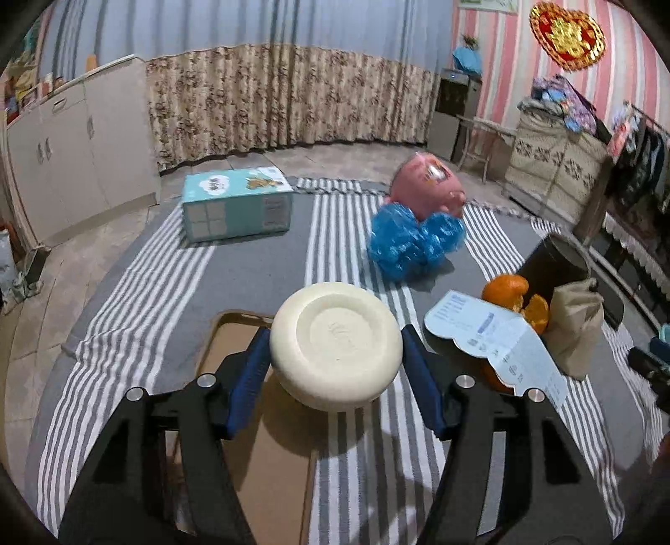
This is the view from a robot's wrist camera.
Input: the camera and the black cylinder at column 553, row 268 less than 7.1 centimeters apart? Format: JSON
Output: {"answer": false}
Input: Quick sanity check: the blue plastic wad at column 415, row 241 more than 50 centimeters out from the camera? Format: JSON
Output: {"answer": false}
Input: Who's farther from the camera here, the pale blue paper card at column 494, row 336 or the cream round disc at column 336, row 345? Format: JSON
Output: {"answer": "pale blue paper card"}
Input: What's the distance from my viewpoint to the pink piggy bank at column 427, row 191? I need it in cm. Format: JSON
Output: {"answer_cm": 25.5}
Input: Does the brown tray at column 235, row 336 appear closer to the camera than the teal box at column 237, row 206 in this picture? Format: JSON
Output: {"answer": true}
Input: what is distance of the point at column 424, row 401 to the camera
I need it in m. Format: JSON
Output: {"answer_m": 0.075}
